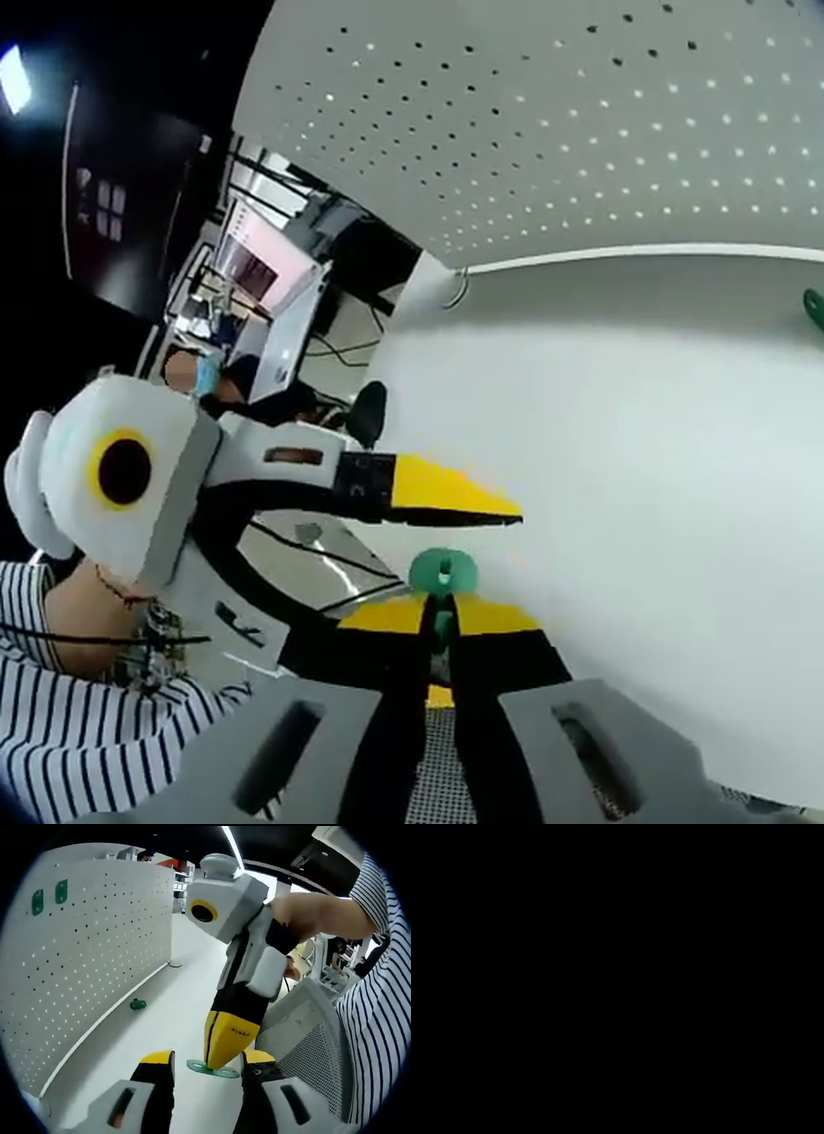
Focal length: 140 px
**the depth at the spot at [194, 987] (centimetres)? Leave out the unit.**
42.8

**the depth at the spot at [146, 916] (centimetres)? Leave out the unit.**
32.2

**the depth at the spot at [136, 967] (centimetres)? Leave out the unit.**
35.8

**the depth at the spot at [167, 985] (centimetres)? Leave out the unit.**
41.8

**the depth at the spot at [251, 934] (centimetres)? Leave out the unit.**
9.9

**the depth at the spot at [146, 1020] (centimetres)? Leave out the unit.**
30.0

